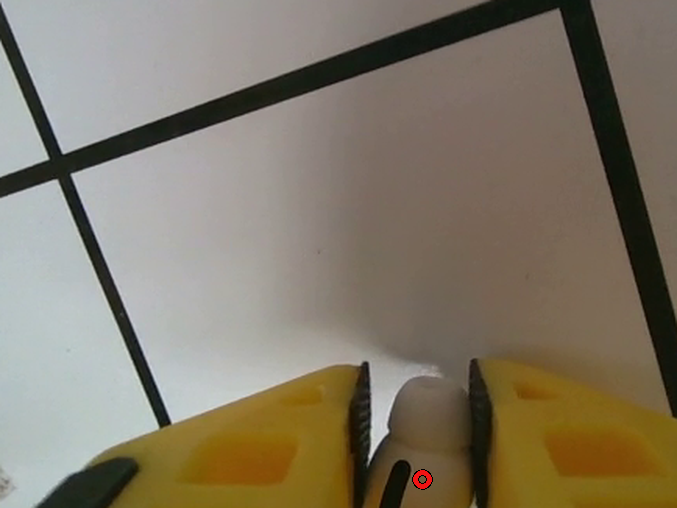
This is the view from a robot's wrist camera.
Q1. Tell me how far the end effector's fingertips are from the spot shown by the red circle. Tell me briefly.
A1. The gap is 1.2 cm.

